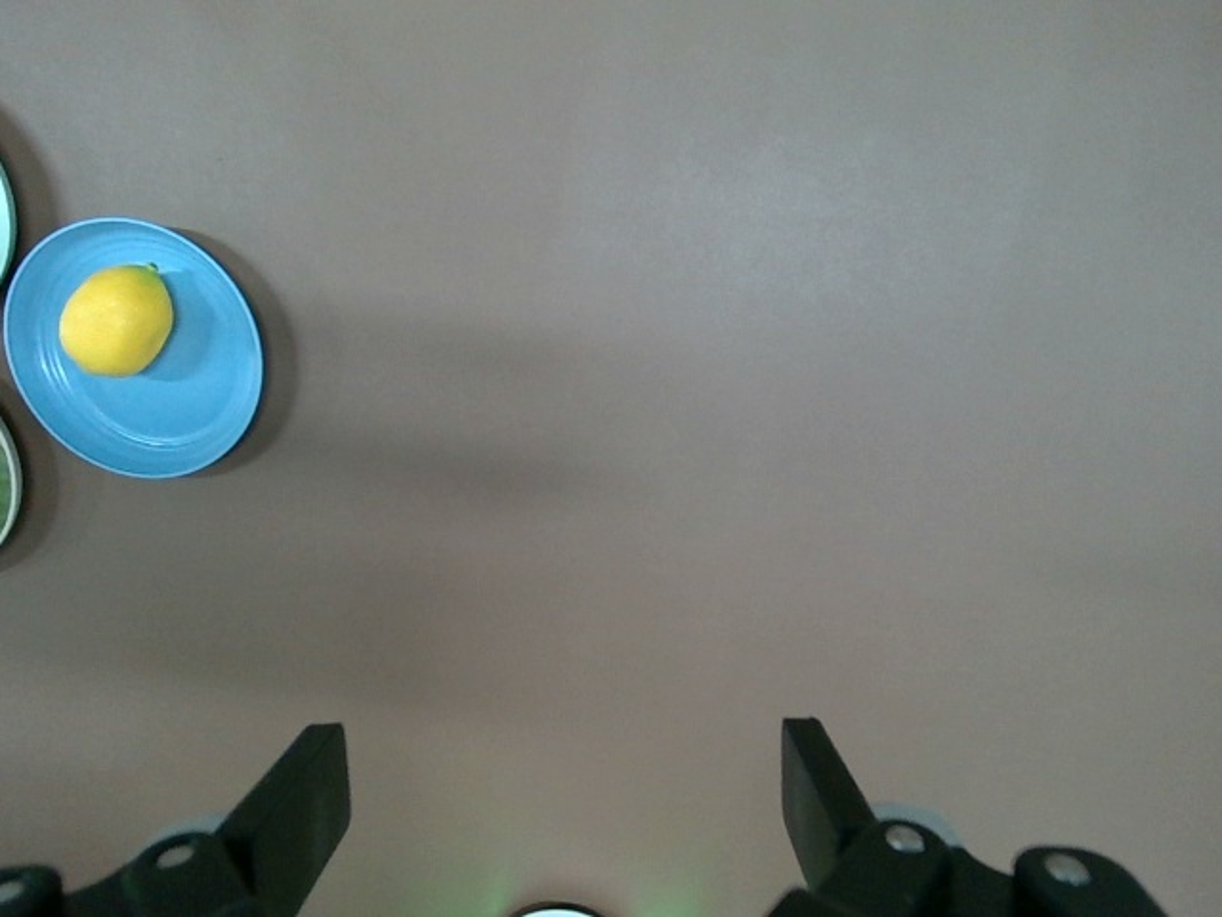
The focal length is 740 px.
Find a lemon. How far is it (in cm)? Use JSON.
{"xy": [117, 319], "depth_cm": 51.8}
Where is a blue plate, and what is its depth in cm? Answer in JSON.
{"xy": [163, 421], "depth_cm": 58.6}
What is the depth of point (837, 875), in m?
0.098
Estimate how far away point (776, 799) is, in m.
0.659
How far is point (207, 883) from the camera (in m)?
0.096
